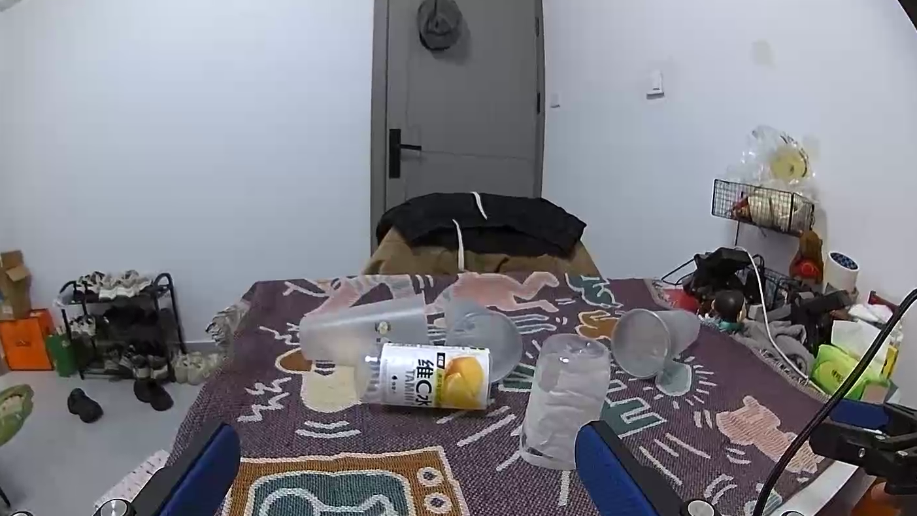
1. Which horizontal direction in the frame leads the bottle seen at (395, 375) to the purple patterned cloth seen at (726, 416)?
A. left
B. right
B
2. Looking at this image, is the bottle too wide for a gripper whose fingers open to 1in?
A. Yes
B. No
A
